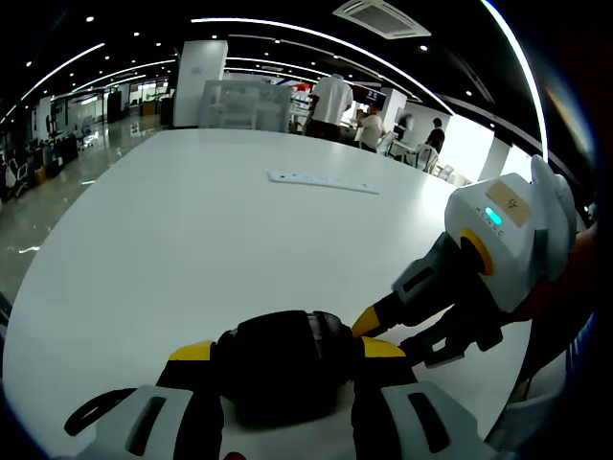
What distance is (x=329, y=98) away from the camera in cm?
242.6

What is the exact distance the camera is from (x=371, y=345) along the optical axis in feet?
0.29

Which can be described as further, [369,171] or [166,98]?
[166,98]

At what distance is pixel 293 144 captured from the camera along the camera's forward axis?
0.71 meters

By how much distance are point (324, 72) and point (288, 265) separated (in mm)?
7039

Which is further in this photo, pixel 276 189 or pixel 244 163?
pixel 244 163

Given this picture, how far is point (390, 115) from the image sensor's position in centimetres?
401.5

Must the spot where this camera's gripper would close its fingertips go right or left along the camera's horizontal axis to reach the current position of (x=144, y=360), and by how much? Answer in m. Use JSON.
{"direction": "left", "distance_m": 0.130}

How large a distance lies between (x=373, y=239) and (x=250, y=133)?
2.260 ft

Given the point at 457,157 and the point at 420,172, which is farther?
the point at 457,157

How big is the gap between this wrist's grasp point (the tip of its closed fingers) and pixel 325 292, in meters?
0.11

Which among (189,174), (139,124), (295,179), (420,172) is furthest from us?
(139,124)

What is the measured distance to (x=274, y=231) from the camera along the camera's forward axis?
0.28m

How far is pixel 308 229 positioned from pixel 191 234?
0.17 metres

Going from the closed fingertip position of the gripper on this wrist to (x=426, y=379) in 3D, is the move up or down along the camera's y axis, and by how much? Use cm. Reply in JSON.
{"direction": "down", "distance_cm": 8.7}

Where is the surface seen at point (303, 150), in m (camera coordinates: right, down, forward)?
(0.027, -0.314, 0.653)

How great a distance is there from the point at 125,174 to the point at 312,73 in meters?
6.96

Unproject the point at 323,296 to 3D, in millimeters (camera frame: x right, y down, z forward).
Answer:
(30, 58, 213)

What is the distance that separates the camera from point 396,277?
0.26 metres

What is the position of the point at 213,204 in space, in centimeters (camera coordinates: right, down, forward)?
(-12.9, -5.9, 30.0)

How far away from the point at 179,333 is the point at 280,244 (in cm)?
16.1

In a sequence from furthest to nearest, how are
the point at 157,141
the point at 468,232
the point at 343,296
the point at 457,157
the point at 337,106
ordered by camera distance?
the point at 457,157 > the point at 337,106 > the point at 157,141 > the point at 343,296 > the point at 468,232

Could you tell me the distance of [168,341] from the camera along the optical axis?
0.444 ft

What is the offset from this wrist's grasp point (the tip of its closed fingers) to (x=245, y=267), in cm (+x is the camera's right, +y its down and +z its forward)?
(-5.8, -3.0, 10.5)

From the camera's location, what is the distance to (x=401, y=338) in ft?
0.60

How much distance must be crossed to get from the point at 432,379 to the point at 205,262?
0.939ft

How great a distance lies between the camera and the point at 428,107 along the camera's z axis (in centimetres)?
425.9
